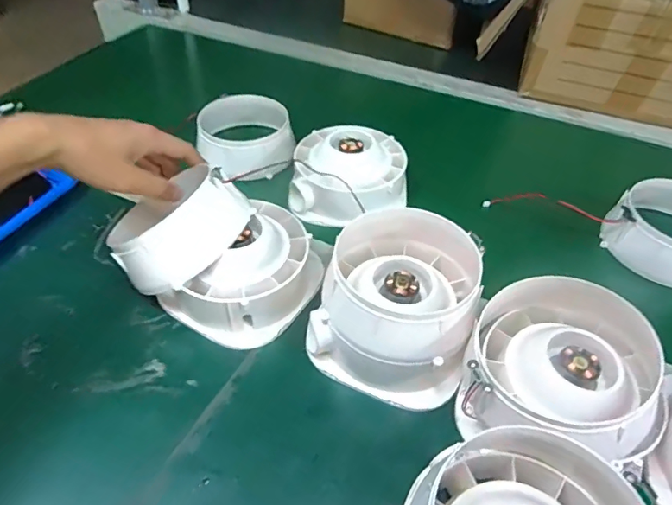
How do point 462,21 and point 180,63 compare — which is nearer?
point 462,21

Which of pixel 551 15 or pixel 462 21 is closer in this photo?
pixel 551 15

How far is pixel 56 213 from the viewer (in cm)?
51.5

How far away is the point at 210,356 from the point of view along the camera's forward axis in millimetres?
409

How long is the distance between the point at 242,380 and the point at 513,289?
22.7 centimetres

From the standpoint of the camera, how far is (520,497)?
286 millimetres

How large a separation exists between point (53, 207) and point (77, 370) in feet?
0.687

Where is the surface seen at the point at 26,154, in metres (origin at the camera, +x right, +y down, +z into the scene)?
(-0.218, -0.069, 0.338)

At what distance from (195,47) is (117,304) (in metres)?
0.728

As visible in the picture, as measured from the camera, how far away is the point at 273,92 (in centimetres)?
106.9

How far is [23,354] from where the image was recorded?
0.403 metres

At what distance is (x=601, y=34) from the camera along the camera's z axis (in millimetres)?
638

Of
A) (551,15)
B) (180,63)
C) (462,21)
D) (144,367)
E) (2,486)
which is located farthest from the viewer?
(180,63)

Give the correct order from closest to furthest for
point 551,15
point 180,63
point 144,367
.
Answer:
point 144,367 < point 551,15 < point 180,63

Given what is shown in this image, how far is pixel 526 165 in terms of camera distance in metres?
0.807

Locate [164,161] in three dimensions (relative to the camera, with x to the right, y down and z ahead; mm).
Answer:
(-168, -89, 473)

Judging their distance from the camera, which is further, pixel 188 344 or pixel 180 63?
pixel 180 63

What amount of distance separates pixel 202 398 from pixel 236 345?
2.08 inches

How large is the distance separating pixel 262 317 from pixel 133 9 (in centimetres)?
80.7

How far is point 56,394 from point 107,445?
0.066 meters

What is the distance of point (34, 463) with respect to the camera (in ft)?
1.103

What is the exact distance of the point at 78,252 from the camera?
1.623 ft

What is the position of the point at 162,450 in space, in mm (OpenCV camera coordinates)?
(-127, 145, 354)
